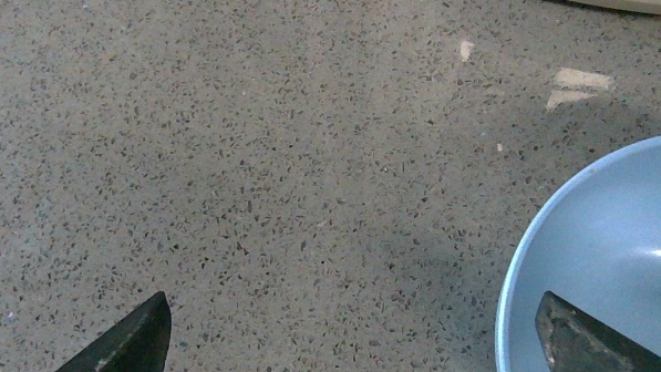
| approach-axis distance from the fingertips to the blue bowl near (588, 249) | 5.7 centimeters |
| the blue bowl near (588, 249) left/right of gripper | Right |
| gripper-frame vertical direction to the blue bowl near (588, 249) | Down |
